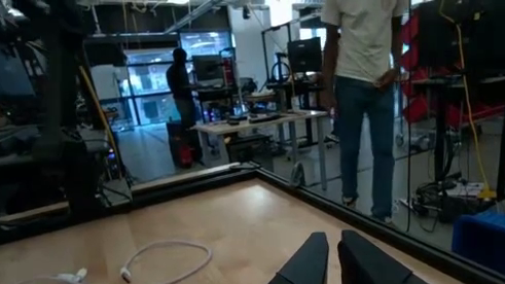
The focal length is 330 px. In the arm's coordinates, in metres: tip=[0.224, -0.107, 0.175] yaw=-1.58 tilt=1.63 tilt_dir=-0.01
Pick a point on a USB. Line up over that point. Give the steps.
USB: at (123, 273)
Going straight down, the gripper lands: below the picture
Gap right in the picture ≈ -0.267 m
Gap up in the picture ≈ 0.292 m
Picture right, in the arm's axes = (cos(yaw), sin(yaw)) = (cos(-1.58), sin(-1.58)) = (-0.009, -1.000)
Picture up, in the arm's axes = (-sin(yaw), cos(yaw)) = (1.000, -0.009)
Move = gap right × picture right + gap up × picture up = -0.267 × (-0.009, -1.000) + 0.292 × (1.000, -0.009) = (0.294, 0.264) m
Goal = tip + move = (0.224, -0.107) + (0.294, 0.264) = (0.518, 0.157) m
Distance to move = √(0.294² + 0.264²) = 0.395 m
Lined up already (within 0.02 m)? 0.395 ≥ 0.02, so no
